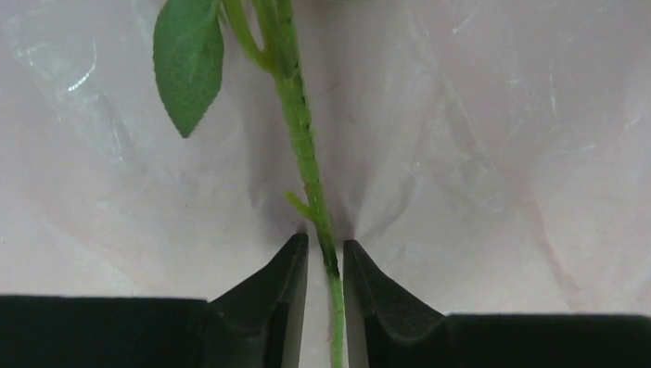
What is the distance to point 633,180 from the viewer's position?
0.133 meters

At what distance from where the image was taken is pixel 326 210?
13.6 cm

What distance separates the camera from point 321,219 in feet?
0.446

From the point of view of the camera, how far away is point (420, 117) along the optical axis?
11.8 cm

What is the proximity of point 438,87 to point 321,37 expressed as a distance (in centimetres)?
3.5

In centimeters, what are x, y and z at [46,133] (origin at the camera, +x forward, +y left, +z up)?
(11.6, 8.1, 1.5)

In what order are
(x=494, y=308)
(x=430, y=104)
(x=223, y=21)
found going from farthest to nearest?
(x=494, y=308)
(x=430, y=104)
(x=223, y=21)

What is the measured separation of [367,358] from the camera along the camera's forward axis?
68mm

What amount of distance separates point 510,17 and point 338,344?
0.146 metres

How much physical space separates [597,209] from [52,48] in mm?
176

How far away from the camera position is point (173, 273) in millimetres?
153

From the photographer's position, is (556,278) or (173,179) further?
(556,278)

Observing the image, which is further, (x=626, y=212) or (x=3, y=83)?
(x=626, y=212)

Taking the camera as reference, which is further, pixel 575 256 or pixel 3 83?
pixel 575 256

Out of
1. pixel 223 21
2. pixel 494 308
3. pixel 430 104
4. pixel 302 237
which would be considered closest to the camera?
pixel 223 21

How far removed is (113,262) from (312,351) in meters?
0.097

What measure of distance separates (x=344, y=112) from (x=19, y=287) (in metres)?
0.146

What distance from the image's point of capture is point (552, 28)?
4.10 inches

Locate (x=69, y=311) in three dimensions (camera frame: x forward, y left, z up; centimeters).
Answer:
(3.5, 2.3, -1.1)

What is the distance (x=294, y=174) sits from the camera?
0.417 feet

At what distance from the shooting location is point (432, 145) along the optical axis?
4.87 inches

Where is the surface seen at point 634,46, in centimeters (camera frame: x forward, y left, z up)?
(10.8, -8.3, 3.7)

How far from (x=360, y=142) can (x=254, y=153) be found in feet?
0.106
